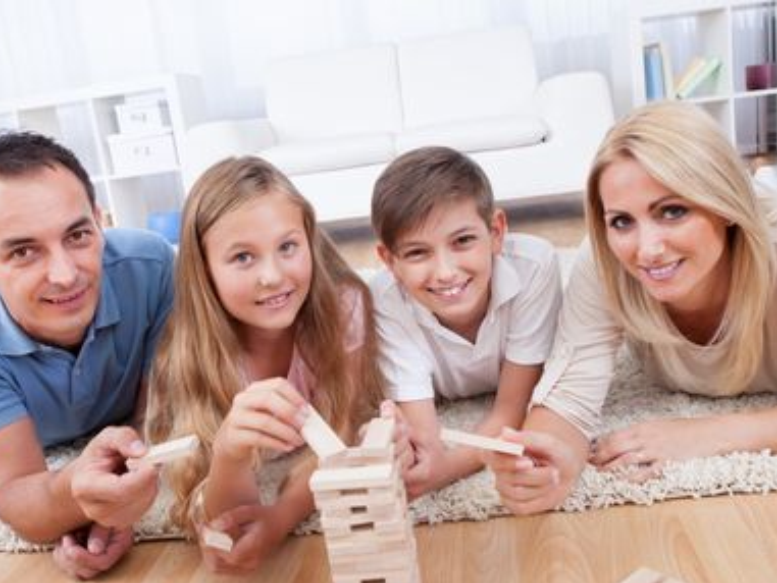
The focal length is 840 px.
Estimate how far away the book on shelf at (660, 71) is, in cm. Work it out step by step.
Edge pixels: (655, 41), (660, 100)
Physical span ≈ 24.3 cm
Span in pixels = sqrt((660 - 655)^2 + (100 - 41)^2) = 59 px
Distance = focal length * physical span / span in pixels = 840 * 24.3 / 59 = 346.0 cm
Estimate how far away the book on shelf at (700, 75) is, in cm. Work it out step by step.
Edge pixels: (675, 96), (719, 59)
Physical span ≈ 24.1 cm
Span in pixels = sqrt((719 - 675)^2 + (96 - 59)^2) = 57 px
Distance = focal length * physical span / span in pixels = 840 * 24.1 / 57 = 355.2 cm
